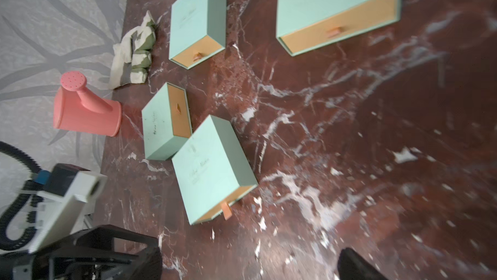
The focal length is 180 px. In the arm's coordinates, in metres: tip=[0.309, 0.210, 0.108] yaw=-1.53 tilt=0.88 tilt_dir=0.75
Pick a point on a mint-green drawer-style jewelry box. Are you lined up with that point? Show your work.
Mint-green drawer-style jewelry box: pixel (323, 13)
Spot straight below the gripper: (315, 222)
Error right in the picture ≈ 0.029 m
Error up in the picture ≈ 0.162 m
Picture right, in the arm's axes = (cos(yaw), sin(yaw)) = (cos(-1.53), sin(-1.53)) = (0.041, -0.999)
Picture up, in the arm's axes = (-sin(yaw), cos(yaw)) = (0.999, 0.041)
Move = error right × picture right + error up × picture up = 0.029 × (0.041, -0.999) + 0.162 × (0.999, 0.041) = (0.163, -0.022) m
New position = tip + move = (0.309, 0.210) + (0.163, -0.022) = (0.472, 0.188) m
Length of the move = √(0.163² + (-0.022)²) = 0.164 m
Lined up (within 0.02 m)? 0.164 ≥ 0.02, so no
